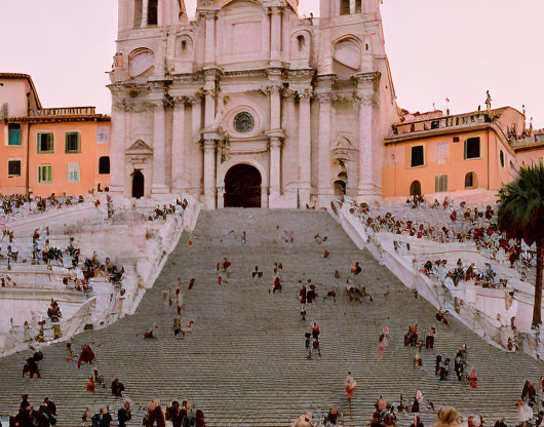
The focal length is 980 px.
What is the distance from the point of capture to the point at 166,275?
1455 inches

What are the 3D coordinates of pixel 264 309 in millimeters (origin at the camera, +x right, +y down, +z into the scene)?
(-252, 3165, 32204)

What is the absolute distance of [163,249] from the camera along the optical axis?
39166 mm

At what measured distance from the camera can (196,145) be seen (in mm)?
61607

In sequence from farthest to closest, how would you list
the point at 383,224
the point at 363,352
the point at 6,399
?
the point at 383,224
the point at 363,352
the point at 6,399

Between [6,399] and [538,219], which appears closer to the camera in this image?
[6,399]

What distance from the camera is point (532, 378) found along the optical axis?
85.9ft

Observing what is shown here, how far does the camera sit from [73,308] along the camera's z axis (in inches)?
1371

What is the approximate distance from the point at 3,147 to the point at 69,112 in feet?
16.2

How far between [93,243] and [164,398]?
21431 millimetres

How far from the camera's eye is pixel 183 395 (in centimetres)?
2333

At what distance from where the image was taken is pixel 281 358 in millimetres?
26784

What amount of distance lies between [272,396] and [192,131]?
4001 cm

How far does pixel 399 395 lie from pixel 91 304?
11905mm

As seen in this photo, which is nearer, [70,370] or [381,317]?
[70,370]

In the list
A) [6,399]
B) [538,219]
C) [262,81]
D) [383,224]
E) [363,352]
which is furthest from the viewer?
[262,81]

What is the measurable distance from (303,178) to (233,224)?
13168mm

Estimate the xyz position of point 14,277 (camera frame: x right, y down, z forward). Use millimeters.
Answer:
(-9574, 2393, 36688)

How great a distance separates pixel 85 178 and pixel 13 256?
26.9 m

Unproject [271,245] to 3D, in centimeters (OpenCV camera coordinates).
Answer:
(-2, 139, 4207)

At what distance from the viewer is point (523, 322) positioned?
37.1 m

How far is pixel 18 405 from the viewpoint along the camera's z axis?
22.7 metres

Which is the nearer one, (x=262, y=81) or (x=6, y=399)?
(x=6, y=399)
